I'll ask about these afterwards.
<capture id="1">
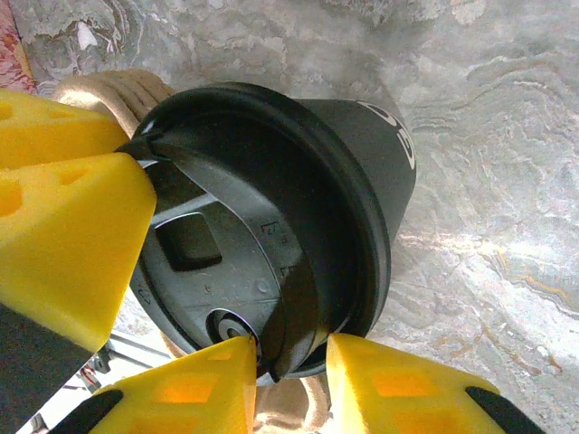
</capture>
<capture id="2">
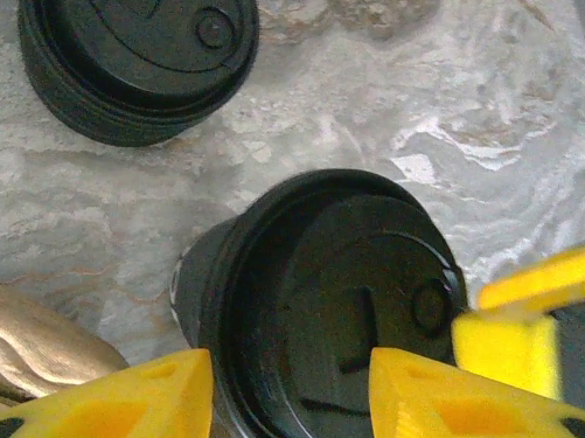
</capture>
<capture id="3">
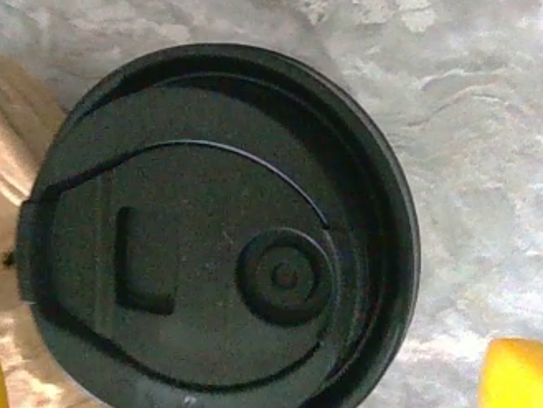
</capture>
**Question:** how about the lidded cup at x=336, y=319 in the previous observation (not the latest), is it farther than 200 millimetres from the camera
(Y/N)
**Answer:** N

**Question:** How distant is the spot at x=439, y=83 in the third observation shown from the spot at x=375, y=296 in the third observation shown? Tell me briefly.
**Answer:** Roughly 124 millimetres in a straight line.

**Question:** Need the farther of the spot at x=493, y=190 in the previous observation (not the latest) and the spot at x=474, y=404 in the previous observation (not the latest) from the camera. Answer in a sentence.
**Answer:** I think the spot at x=493, y=190 in the previous observation (not the latest).

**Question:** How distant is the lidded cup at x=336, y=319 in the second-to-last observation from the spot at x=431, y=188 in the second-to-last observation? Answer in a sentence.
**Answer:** That's roughly 207 millimetres.

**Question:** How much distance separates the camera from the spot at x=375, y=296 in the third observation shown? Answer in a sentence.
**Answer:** It's roughly 133 millimetres from the lens.

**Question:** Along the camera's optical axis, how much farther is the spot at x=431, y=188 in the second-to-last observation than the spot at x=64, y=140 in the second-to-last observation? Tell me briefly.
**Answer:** Estimated 99 millimetres.

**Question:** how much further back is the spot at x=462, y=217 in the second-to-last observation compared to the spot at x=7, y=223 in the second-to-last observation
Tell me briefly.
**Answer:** 122 millimetres, approximately.

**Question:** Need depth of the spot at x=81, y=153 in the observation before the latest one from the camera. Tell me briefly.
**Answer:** About 208 millimetres from the camera.

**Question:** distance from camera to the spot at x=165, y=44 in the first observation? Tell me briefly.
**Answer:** About 225 millimetres.

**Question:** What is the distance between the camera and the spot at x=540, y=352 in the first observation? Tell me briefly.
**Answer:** About 177 millimetres.

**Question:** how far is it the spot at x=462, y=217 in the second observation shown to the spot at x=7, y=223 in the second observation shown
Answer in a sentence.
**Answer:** I'd say 269 millimetres.

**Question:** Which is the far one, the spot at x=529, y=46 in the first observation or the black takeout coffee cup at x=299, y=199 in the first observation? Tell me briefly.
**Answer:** The spot at x=529, y=46 in the first observation, I'd say.

